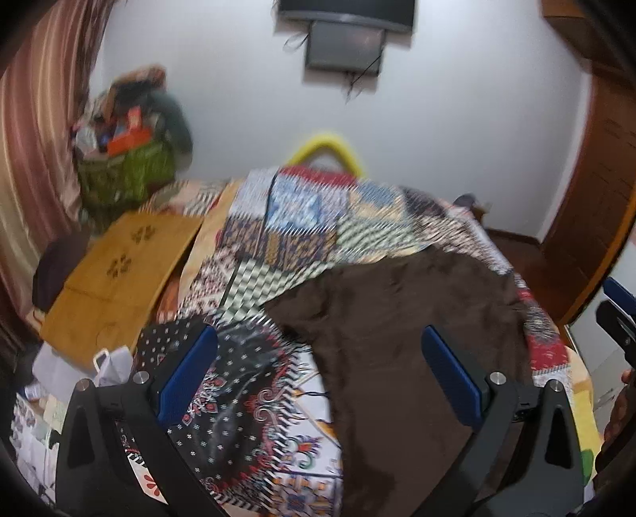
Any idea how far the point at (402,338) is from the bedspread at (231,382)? 225 millimeters
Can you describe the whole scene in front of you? I'm looking at a bedroom with a bed covered in a colourful patchwork spread, with a dark brown piece of clothing spread on top. A wooden piece with small flower-shaped cut-outs rests on the left side, near a striped curtain and a pile of belongings. Behind the bed are a pale wall with a dark screen mounted high up and a brown door on the right.
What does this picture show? It shows a bed with a patchwork cover and a dark brown garment laid out on it, seen between black gripper jaws with blue pads.
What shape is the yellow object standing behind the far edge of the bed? It is a curved arch.
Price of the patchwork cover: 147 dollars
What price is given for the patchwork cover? The price given is 147 dollars.
